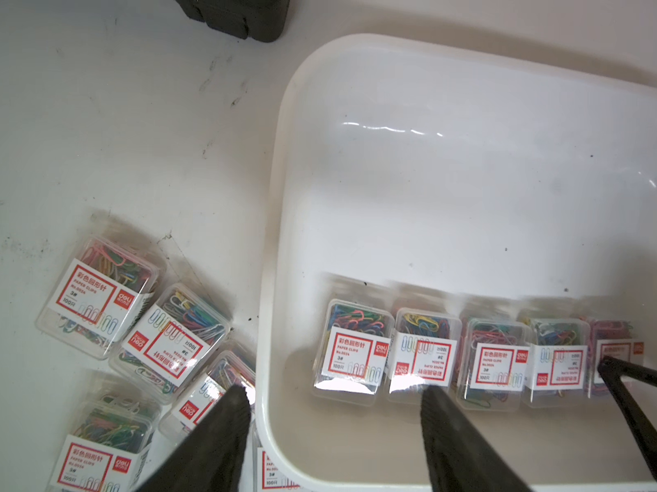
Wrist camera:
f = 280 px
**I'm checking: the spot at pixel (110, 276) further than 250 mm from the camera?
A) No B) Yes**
A)

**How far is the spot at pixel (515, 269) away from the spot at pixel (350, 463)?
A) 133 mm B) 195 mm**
B)

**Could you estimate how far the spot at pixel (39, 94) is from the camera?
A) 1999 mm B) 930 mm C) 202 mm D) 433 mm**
C)

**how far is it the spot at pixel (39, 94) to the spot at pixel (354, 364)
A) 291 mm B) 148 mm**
A)

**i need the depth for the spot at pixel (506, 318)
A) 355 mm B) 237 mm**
B)

